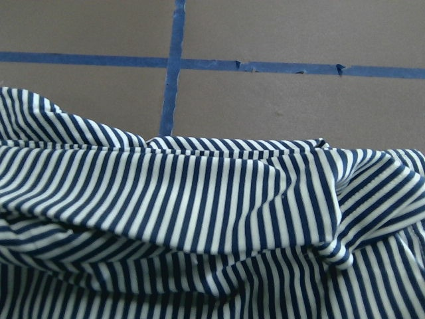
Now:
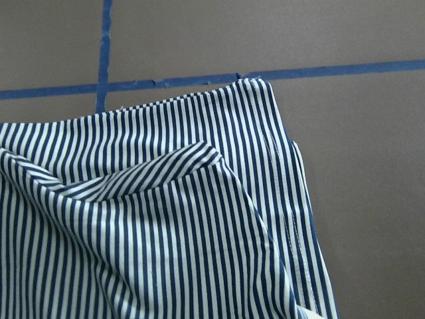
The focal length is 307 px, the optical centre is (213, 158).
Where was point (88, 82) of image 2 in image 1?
[157, 56]
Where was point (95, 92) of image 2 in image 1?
[166, 68]
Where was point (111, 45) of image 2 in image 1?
[186, 19]
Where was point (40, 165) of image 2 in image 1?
moved
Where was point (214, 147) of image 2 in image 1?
moved
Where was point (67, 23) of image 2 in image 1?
out of view
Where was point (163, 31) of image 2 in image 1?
[248, 11]
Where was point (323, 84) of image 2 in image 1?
out of view
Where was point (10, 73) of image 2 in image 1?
[61, 35]
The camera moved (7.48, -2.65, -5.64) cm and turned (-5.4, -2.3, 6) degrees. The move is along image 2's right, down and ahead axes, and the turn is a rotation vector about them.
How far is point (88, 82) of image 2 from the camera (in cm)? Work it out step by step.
Match in image 1: (157, 56)
Lens distortion: small
Without the rotation = (157, 56) rotated by (5.4, 2.3, -6) degrees = (156, 30)
Shift in x = 156 - 88 = 68 px
Pixels from centre = 156 - 213 = -57 px
Depth = (focal length * move right - pixels from centre * move ahead) / shift = (307 * 7.48 - (-57) * (-5.64)) / 68 = (2296.36 - 321.48) / 68 = 1974.88 / 68 = 29.0 cm
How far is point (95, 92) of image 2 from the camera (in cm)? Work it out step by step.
Match in image 1: (166, 68)
Lens distortion: small
Without the rotation = (166, 68) rotated by (5.4, 2.3, -6) degrees = (166, 41)
Shift in x = 166 - 95 = 71 px
Pixels from centre = 166 - 213 = -47 px
Depth = (focal length * move right - pixels from centre * move ahead) / shift = (307 * 7.48 - (-47) * (-5.64)) / 71 = (2296.36 - 265.08) / 71 = 2031.28 / 71 = 28.6 cm
